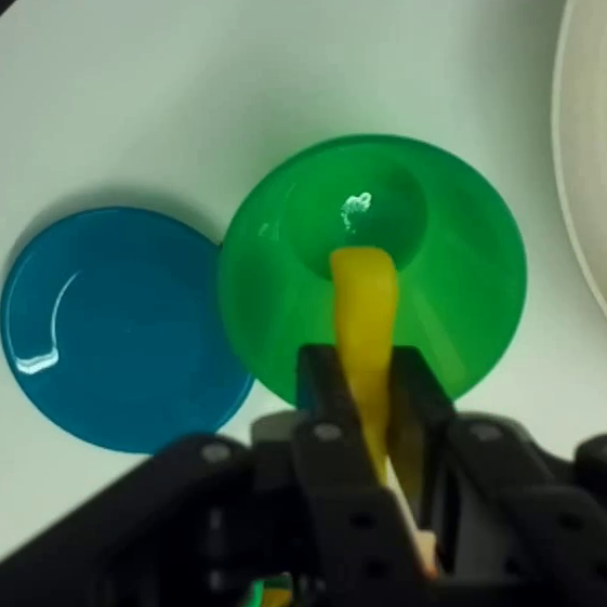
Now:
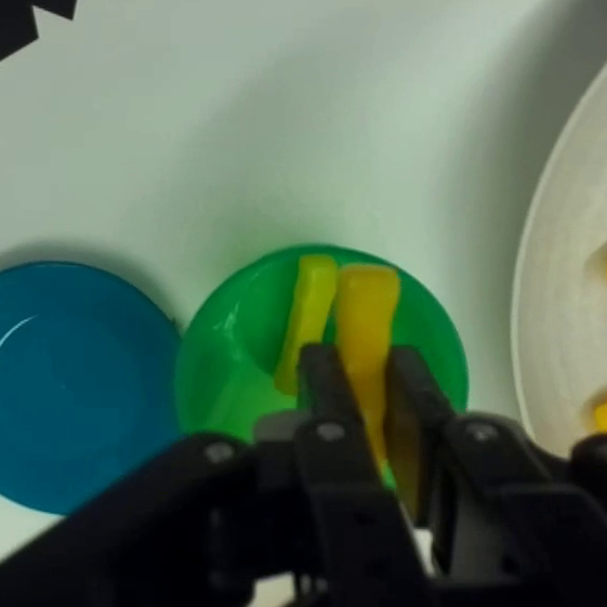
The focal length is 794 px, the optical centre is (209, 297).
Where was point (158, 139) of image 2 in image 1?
[167, 64]
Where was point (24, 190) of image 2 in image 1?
[48, 144]
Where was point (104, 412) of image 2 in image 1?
[168, 347]
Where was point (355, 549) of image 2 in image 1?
on the gripper
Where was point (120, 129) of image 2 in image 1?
[128, 63]
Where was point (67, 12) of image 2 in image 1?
out of view
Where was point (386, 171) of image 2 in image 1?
[406, 48]
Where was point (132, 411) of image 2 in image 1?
[195, 341]
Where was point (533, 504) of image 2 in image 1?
on the gripper
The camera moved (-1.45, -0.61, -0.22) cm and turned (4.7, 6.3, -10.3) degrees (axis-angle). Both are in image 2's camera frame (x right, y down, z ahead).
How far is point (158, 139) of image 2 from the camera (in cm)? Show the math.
Same point in image 1: (167, 64)
Lens distortion: small
Corrected for the turn = (167, 64) rotated by (-4.7, -6.3, 10.3) degrees = (117, 120)
Parallax in x = 117 - 158 = -41 px
Pixels from centre = 117 - 209 = -92 px
Depth = (focal length * move right - pixels from centre * move ahead) / parallax = (794 * (-1.45) - (-92) * (-0.22)) / (-41) = (-1151.3 - 20.24) / (-41) = -1171.54 / (-41) = 28.6 cm
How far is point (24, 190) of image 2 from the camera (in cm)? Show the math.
Same point in image 1: (48, 144)
Lens distortion: small
Corrected for the turn = (48, 144) rotated by (-4.7, -6.3, 10.3) degrees = (-17, 173)
Parallax in x = -17 - 24 = -41 px
Pixels from centre = -17 - 209 = -226 px
Depth = (focal length * move right - pixels from centre * move ahead) / parallax = (794 * (-1.45) - (-226) * (-0.22)) / (-41) = (-1151.3 - 49.72) / (-41) = -1201.02 / (-41) = 29.3 cm
